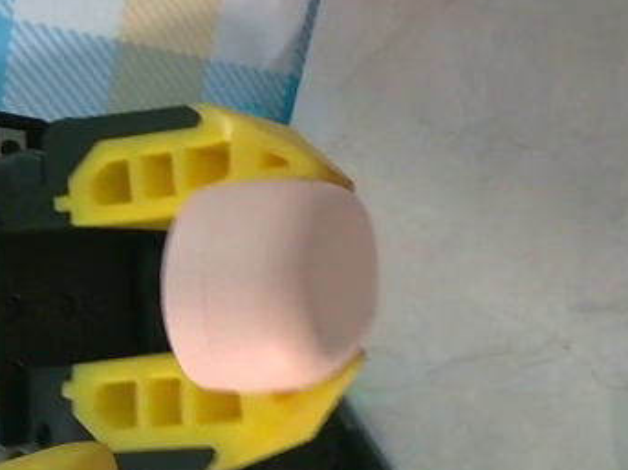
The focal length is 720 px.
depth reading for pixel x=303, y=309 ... 0.130 metres.
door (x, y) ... No door in this image.
